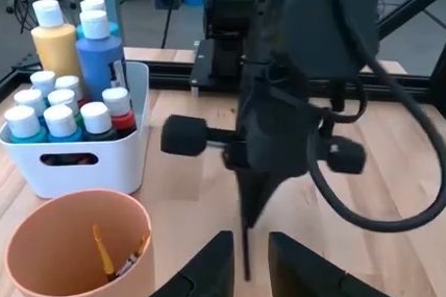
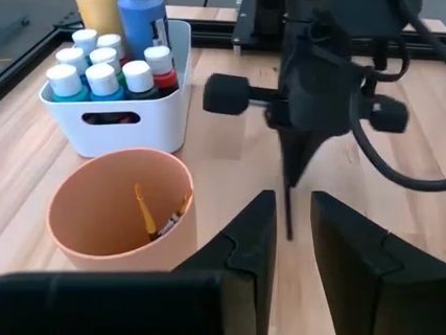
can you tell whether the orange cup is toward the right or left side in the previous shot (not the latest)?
left

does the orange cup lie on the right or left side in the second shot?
left

